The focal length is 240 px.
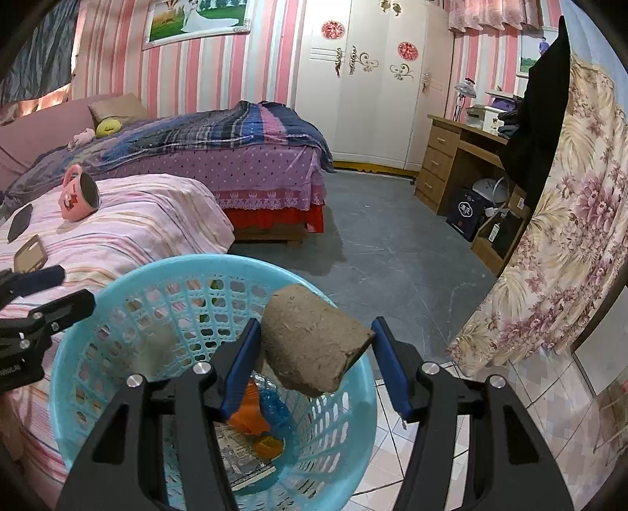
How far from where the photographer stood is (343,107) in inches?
74.85

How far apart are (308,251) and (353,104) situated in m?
1.634

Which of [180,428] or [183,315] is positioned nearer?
[180,428]

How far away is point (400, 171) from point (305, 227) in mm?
1794

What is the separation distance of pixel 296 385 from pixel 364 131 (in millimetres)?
2386

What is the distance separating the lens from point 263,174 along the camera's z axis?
0.841 m

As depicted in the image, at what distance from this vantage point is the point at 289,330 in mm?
113

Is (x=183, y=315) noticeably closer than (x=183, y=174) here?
Yes

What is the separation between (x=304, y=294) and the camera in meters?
0.126

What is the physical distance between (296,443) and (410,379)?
293mm

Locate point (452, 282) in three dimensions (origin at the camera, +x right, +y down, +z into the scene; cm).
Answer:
(66.4, 12.0, 103.1)

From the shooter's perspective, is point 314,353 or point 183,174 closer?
point 314,353

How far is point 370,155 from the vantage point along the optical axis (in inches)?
87.35

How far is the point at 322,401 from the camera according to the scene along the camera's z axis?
7.81 inches

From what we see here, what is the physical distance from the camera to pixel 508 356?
56.0cm

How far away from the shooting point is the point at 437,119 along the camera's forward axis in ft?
4.805

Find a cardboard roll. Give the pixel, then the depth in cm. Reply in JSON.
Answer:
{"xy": [314, 338], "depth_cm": 10.5}

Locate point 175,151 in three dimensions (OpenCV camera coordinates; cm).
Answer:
(-52.6, -40.0, 73.8)
